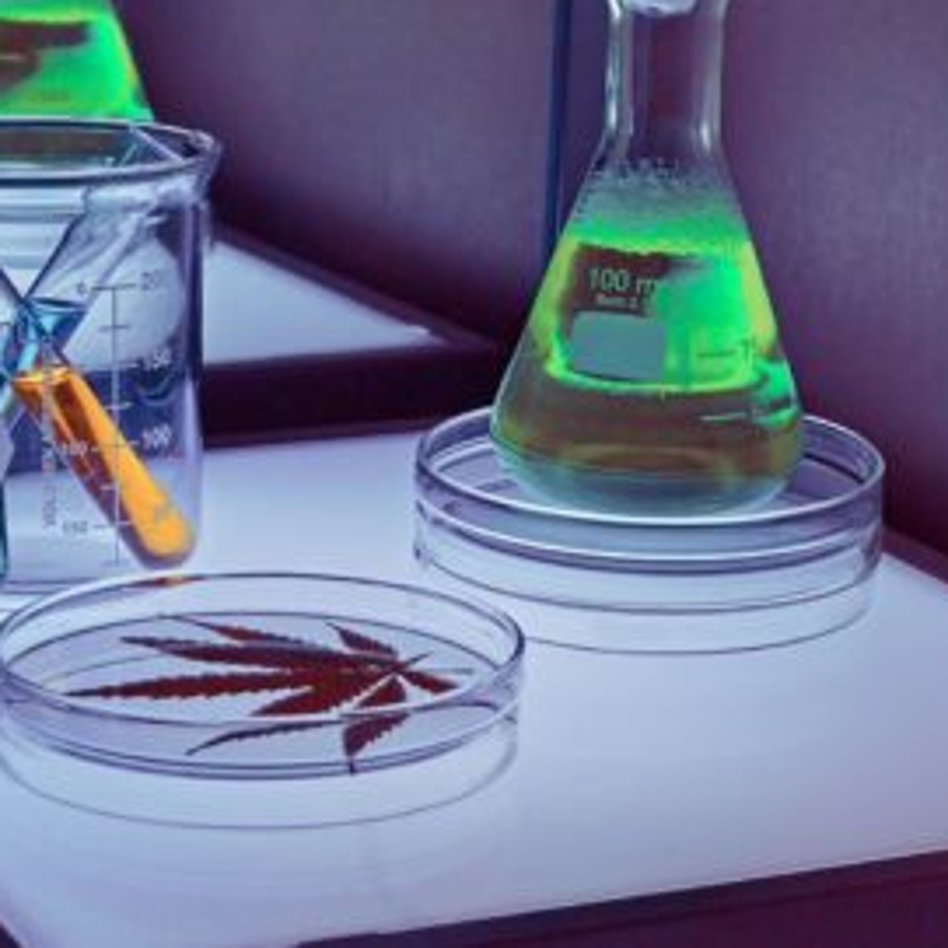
Question: Estimate depth: the orange glowing test tube seen at <106, 463>. Use cm. Roughly is fine.
Answer: 87 centimeters

Question: how far away is the orange glowing test tube seen at <106, 463> from the petri dish lid seen at <253, 694>
Use cm. Roughly is fine.
Answer: 9 centimeters

Question: How far are the glass erlenmeyer flask seen at <655, 285> and the 250 ml graduated beaker seen at <29, 348> from each other? Use cm. Roughly is fine.
Answer: 12 centimeters

Question: What is the Euclidean distance between the surface at <746, 659> and the surface at <110, 197>? Use cm. Roughly is fine.
Answer: 15 centimeters

